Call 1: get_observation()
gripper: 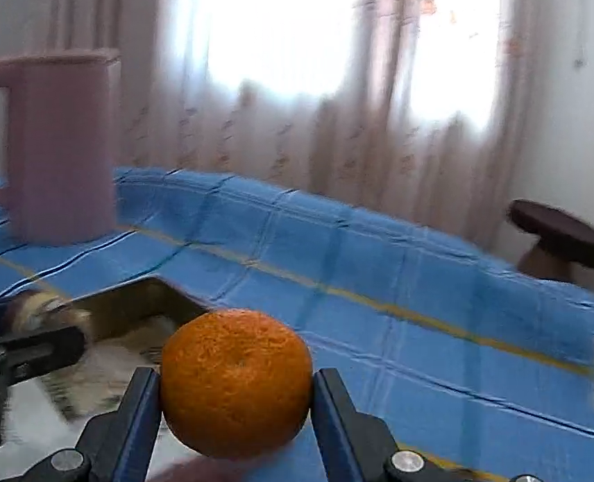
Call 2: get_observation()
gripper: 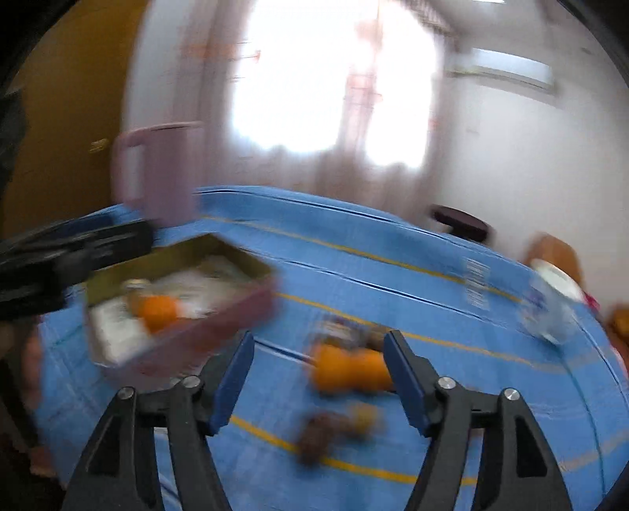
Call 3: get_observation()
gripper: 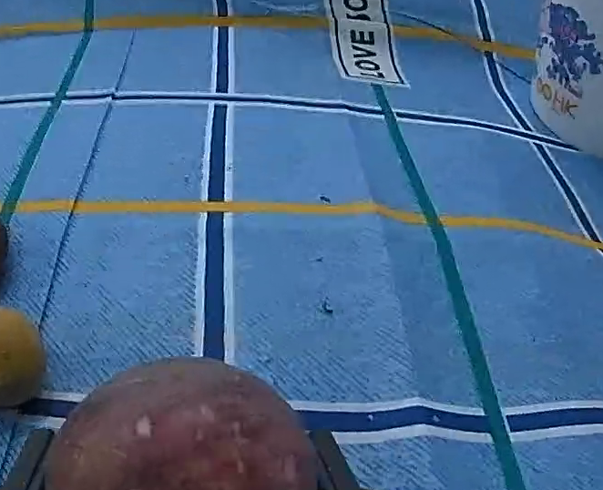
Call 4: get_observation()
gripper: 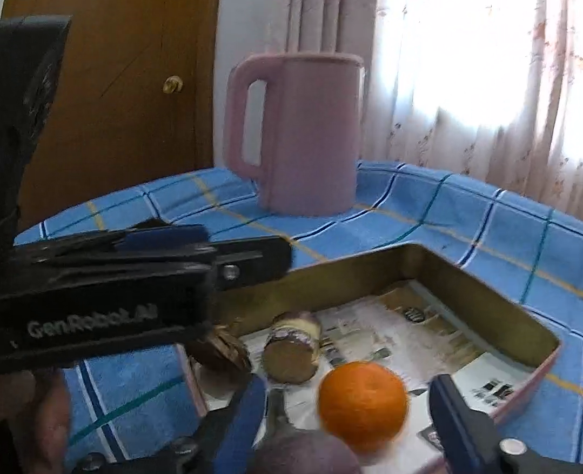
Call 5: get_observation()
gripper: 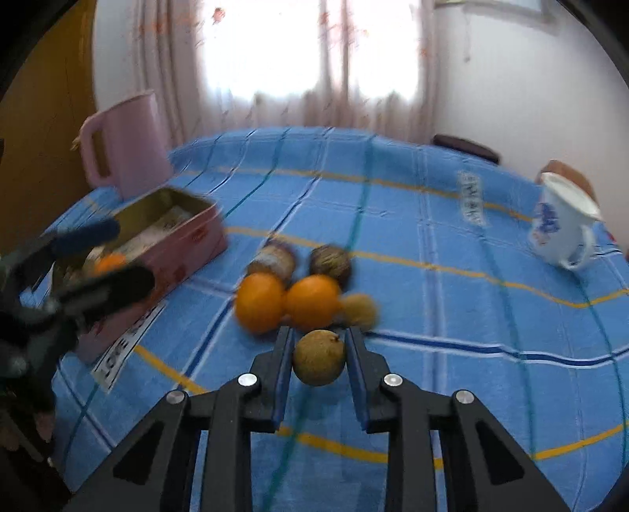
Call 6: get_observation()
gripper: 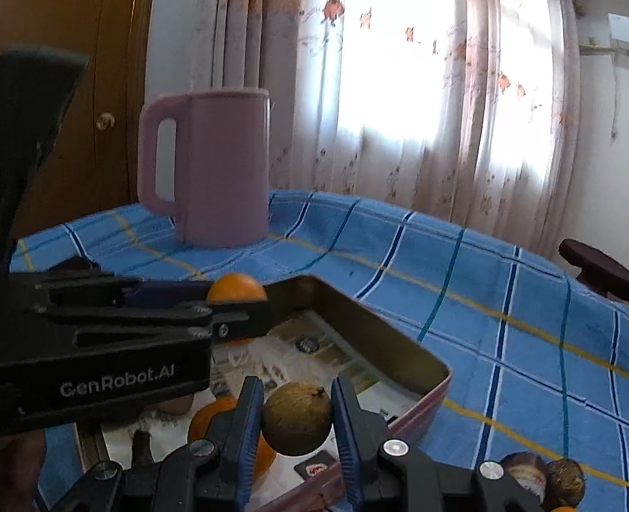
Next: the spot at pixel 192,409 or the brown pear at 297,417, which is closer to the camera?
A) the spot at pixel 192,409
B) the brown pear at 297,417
B)

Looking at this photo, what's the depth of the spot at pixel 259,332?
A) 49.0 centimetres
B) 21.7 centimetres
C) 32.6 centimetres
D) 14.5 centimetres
D)

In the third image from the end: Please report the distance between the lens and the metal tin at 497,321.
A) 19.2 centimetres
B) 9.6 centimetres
A)

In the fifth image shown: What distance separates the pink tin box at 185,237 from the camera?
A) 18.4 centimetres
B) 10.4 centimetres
A)

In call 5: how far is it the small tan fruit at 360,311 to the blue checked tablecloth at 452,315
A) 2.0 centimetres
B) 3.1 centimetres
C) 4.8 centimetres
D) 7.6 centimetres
D)

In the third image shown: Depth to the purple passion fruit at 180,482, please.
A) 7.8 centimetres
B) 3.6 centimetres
A)

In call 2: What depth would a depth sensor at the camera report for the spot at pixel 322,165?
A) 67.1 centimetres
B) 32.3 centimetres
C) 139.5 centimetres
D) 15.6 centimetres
C)

